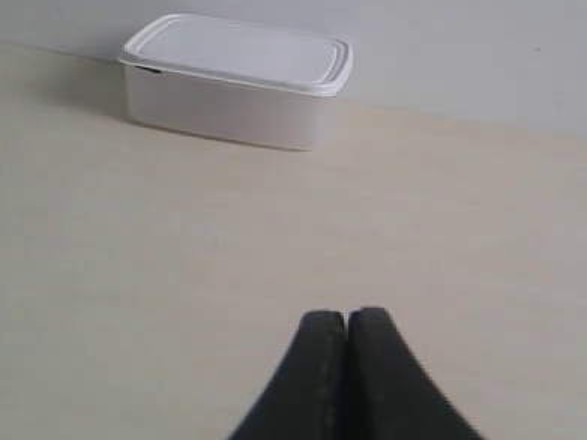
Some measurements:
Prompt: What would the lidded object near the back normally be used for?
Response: Storing things, such as food

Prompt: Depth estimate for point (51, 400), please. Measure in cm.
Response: 38.2 cm

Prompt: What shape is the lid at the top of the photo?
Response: Rectangular with rounded corners

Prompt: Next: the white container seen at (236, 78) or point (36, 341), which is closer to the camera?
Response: point (36, 341)

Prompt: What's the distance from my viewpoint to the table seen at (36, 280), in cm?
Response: 45.9 cm

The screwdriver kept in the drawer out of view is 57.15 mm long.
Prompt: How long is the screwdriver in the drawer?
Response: 57.15 mm

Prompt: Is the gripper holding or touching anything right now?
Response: No, the gripper isn't holding or touching anything.

